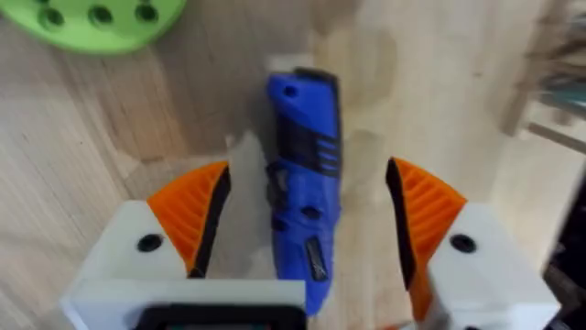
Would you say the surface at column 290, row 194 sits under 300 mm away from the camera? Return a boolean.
true
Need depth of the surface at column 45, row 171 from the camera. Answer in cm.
19.4 cm
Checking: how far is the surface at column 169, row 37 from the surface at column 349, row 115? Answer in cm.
12.9 cm
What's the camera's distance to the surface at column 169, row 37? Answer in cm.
18.0 cm
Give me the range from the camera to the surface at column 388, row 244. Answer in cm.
33.5 cm
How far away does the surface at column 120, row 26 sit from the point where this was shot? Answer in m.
0.154 m
